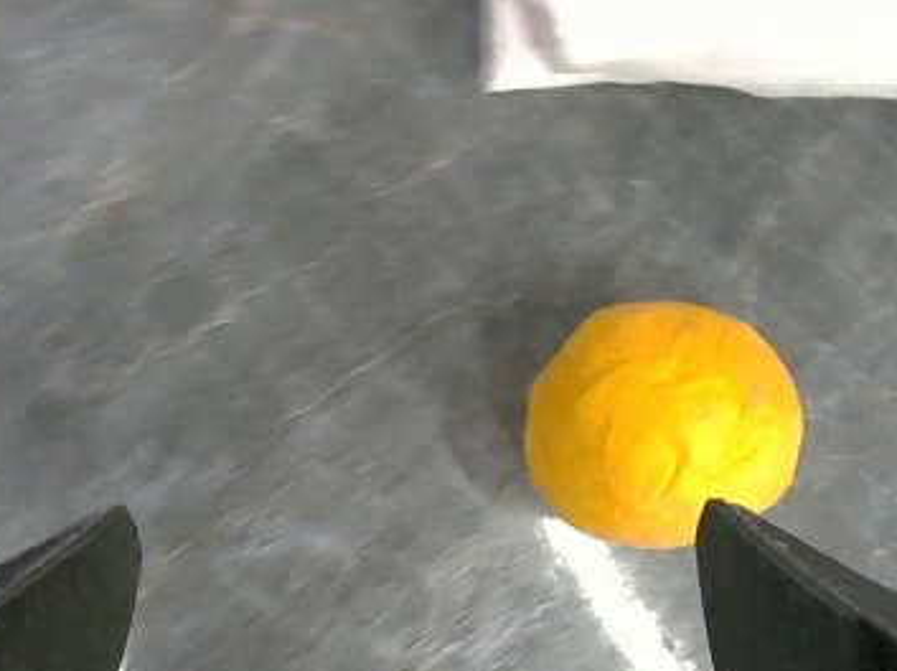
Could you tell me the width of the wrinkled yellow fruit? Measure in cm. Round it. Say it as you would aloud. -> Six centimetres.
In this picture, how far from the camera is the wrinkled yellow fruit? Measure in cm. Round it. Say it as you would aloud. -> Twenty-two centimetres.
